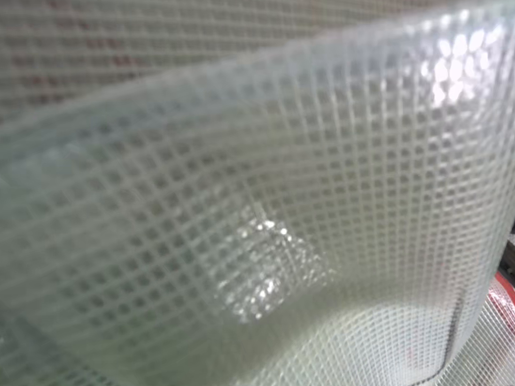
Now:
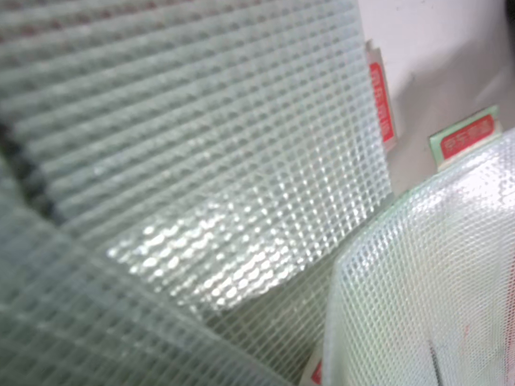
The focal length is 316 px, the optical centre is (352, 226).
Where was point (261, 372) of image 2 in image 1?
moved
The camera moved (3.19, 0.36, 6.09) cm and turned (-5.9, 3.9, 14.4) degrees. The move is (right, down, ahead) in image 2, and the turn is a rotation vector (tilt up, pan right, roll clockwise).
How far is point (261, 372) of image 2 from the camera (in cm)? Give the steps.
Same point in image 1: it moved, so can't triangulate
Depth ≈ 8.9 cm
